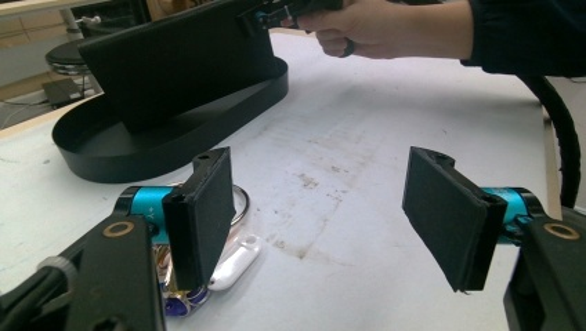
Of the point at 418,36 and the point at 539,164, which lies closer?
the point at 539,164

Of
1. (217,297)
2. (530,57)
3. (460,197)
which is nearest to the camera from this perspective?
(460,197)

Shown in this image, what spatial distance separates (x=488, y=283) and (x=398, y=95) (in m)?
0.27

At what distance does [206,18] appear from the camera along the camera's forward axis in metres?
0.33

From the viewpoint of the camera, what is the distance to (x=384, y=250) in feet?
0.67

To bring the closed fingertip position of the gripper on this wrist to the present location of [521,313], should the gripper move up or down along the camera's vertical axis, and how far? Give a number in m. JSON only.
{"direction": "down", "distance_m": 0.026}

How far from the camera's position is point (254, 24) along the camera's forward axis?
0.34m

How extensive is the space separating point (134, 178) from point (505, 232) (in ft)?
0.89

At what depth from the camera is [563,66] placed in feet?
1.05

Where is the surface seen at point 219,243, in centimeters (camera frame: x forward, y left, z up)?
(9.1, 2.2, -2.4)

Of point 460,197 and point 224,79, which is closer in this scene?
point 460,197

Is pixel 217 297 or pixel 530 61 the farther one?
pixel 530 61

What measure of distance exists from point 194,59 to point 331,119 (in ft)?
0.56

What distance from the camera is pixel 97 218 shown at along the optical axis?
0.770ft

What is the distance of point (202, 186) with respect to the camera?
0.08m

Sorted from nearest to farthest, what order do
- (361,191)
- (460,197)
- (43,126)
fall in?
(460,197), (361,191), (43,126)

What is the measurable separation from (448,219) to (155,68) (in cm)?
32.8

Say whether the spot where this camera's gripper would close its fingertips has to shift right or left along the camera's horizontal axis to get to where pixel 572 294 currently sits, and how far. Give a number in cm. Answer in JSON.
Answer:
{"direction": "right", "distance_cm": 3.8}

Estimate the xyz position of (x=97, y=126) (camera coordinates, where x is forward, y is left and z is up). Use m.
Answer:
(0.343, 0.225, 0.045)

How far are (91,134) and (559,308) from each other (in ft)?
1.30

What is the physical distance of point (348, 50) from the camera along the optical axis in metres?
0.38

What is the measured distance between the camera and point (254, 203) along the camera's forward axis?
0.24 meters

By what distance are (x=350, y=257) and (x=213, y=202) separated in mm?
139

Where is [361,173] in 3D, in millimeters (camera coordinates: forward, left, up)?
(271, -61, -7)

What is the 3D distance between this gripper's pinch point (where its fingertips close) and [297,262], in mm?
103

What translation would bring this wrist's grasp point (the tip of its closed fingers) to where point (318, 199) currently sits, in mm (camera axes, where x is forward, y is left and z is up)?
(132, -11, -20)

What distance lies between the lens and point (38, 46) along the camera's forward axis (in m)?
1.50
